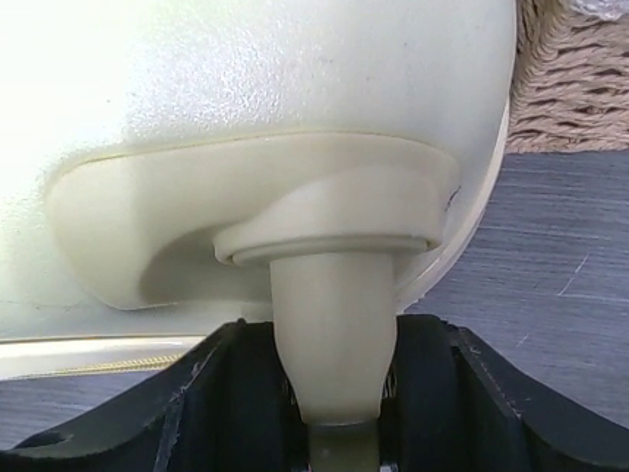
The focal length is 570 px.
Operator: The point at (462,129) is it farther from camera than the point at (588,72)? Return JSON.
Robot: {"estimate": false}
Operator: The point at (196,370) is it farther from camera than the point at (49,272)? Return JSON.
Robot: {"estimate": false}
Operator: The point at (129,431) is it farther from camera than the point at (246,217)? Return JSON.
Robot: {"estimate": false}
